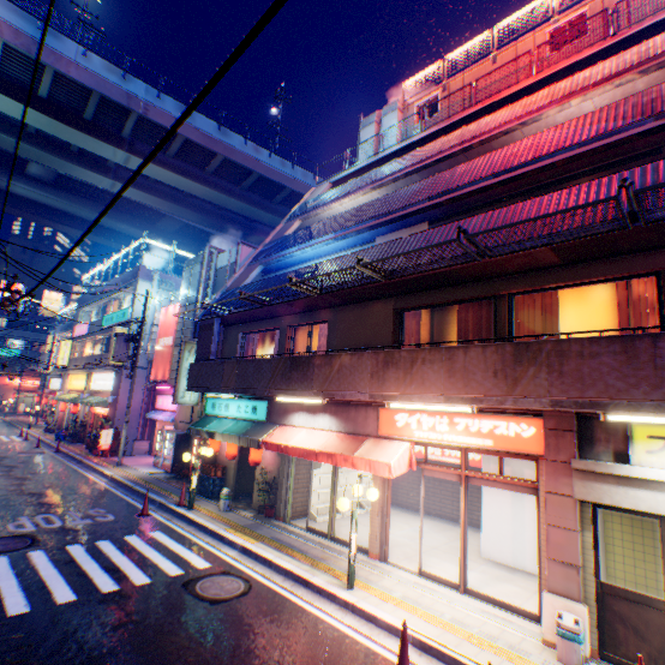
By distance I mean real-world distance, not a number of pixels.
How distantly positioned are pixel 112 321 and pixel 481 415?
2815cm

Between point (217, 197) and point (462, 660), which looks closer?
point (462, 660)

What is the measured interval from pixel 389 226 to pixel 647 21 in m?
10.2

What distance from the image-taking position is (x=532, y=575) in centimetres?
1016

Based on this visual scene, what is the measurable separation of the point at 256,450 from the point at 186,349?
8.59 metres

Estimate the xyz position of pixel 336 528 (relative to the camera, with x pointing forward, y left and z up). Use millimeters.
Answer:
(12692, -116, -6547)

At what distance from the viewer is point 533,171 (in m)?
10.1

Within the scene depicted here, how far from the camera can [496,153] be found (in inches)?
469

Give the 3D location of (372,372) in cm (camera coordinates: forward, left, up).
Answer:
(965, -99, -101)

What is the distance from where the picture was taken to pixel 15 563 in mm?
8557

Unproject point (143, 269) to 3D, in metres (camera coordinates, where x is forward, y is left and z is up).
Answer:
(26.55, 13.28, 4.40)

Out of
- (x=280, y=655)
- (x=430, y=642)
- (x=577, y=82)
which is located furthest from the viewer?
(x=577, y=82)

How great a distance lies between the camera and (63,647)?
5893mm

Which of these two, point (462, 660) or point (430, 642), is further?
point (430, 642)

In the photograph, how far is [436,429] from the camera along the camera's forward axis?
30.5 ft

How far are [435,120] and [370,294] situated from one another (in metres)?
12.5

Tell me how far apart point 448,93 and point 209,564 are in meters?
21.5

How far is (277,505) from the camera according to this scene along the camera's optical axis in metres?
13.0

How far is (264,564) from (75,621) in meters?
4.30

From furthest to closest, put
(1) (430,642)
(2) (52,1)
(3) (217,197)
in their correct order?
(3) (217,197), (1) (430,642), (2) (52,1)

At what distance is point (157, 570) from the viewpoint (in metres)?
8.88

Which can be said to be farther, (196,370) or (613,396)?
(196,370)

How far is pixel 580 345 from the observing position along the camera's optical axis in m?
6.76
